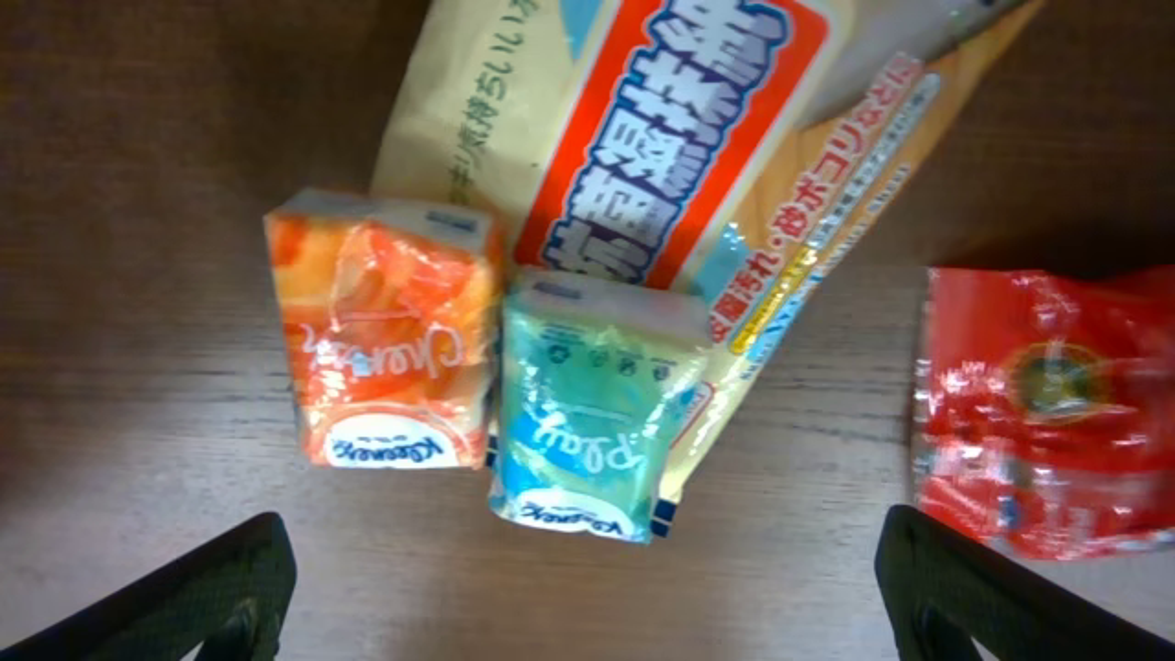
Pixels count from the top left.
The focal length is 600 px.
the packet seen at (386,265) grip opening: 5.1 cm
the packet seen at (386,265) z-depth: 14.1 cm
